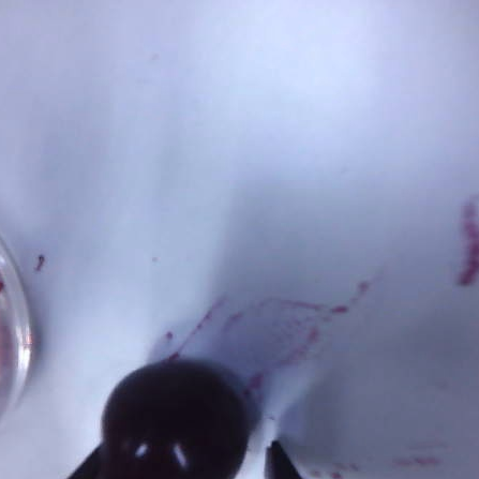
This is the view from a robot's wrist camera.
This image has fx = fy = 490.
> Tell me the up/down offset of the cherry seen at (174, 434) relative to the end effector's line of sight in the wrist image. Measure in cm.
0.8 centimeters up
> How much do the fingers need to go left or right to get in line with the cherry seen at (174, 434)? Measure in cm.
0.2 centimeters to the left
